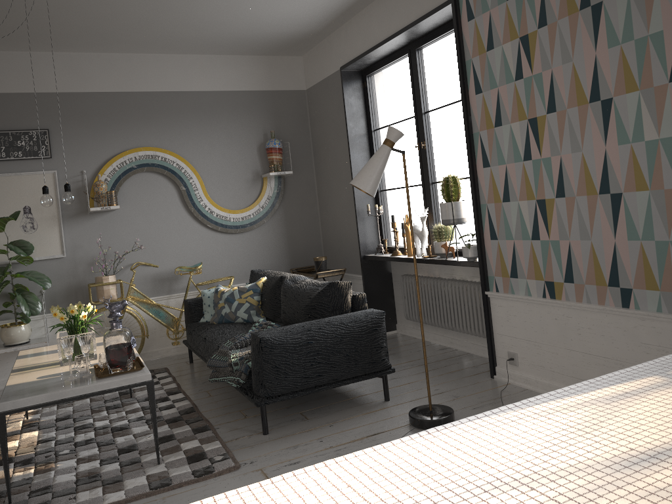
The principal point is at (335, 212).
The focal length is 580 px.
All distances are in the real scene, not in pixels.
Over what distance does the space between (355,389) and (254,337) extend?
1.02m

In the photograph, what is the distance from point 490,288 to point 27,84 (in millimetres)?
4436

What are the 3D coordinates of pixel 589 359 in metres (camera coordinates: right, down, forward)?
(1.42, 0.83, 3.25)

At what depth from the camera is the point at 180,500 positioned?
2.68 m

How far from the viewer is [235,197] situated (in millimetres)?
6083

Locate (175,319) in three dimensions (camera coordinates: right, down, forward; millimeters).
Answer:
(-1523, 1015, 5513)

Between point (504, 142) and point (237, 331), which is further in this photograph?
point (237, 331)

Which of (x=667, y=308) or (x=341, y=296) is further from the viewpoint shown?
(x=341, y=296)

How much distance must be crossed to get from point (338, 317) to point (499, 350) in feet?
3.82

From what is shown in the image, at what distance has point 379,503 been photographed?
3.07 feet

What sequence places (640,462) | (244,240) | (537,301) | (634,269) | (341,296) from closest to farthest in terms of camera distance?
(640,462) → (634,269) → (537,301) → (341,296) → (244,240)

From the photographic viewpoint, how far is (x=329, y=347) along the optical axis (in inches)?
137

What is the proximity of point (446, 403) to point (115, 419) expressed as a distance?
7.22ft

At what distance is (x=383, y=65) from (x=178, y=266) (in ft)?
9.18

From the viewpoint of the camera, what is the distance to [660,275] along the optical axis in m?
2.81

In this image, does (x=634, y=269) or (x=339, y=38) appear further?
(x=339, y=38)

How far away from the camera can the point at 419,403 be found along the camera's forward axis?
11.9 feet

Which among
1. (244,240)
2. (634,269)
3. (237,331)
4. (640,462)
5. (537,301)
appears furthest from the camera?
(244,240)

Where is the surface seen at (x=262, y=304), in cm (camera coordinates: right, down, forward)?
(-62, 77, 484)

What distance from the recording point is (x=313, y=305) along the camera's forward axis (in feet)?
12.8

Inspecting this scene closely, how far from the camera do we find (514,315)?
3.76 meters

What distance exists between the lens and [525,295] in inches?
144

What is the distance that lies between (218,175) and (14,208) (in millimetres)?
1884
